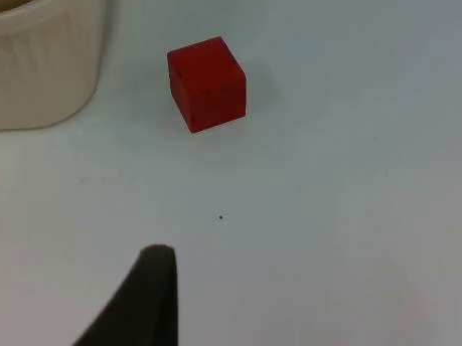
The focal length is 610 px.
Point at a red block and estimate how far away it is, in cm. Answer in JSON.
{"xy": [205, 73], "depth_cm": 47.5}
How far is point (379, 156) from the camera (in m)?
0.477
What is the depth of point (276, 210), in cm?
44.9
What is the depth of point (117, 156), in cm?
48.7
